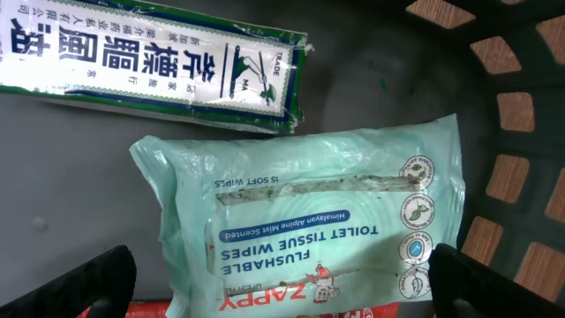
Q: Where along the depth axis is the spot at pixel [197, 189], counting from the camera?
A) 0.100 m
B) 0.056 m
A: A) 0.100 m
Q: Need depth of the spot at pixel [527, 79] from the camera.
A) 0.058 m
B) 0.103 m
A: B) 0.103 m
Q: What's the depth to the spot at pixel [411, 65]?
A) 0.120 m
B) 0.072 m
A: A) 0.120 m
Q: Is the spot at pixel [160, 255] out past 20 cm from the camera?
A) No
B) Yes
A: A) No
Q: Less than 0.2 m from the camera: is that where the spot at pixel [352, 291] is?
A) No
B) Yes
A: B) Yes
